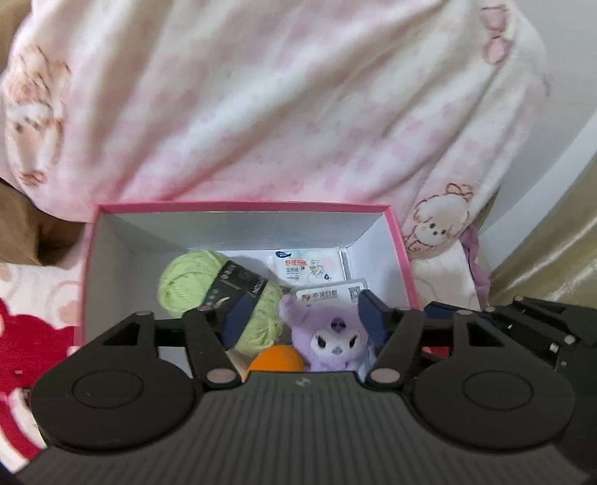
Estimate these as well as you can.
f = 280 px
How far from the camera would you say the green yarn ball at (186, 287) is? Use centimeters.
Approximately 22.1 cm.

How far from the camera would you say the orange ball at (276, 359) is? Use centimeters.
Approximately 21.9 cm.

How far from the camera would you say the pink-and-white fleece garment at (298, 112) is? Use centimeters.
Approximately 22.1 cm.

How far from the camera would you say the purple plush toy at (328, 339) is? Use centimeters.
Approximately 23.4 cm.

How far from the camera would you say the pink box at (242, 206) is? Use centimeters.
Approximately 23.4 cm.

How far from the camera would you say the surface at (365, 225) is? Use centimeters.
Approximately 29.8 cm.

